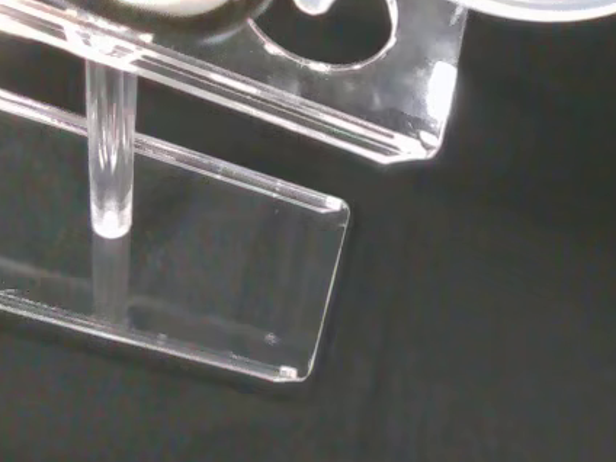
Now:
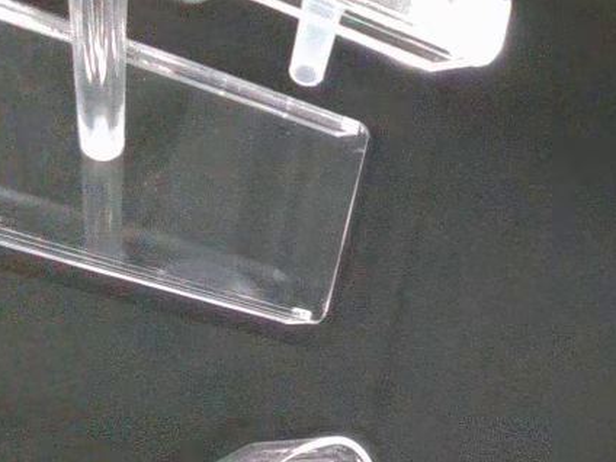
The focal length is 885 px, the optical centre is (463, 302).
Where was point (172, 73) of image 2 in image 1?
[174, 160]
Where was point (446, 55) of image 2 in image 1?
[396, 151]
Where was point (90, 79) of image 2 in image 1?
[103, 166]
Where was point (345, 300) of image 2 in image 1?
[328, 359]
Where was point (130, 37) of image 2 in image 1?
[138, 130]
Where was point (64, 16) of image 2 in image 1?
[81, 113]
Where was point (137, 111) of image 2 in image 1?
[144, 196]
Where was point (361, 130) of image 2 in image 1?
[342, 206]
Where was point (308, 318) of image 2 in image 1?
[294, 376]
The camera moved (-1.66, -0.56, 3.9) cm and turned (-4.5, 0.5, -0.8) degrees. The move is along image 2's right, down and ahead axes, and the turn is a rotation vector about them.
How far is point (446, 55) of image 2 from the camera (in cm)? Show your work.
In image 1: (396, 151)
Lens distortion: small
With the camera's turn undone = (396, 151) rotated by (4.5, -0.5, 0.8) degrees = (390, 77)
Parallax in x = 390 - 446 = -56 px
Pixels from centre = 390 - 463 = -73 px
Depth = (focal length * move right - pixels from centre * move ahead) / parallax = (885 * (-1.66) - (-73) * 3.9) / (-56) = (-1469.1 - (-284.7)) / (-56) = -1184.4 / (-56) = 21.2 cm
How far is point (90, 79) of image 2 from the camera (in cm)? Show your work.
In image 1: (103, 166)
Lens distortion: small
With the camera's turn undone = (103, 166) rotated by (4.5, -0.5, 0.8) degrees = (91, 88)
Parallax in y = 88 - 79 = 9 px, too small to triangulate
Depth ~ 30.0 cm
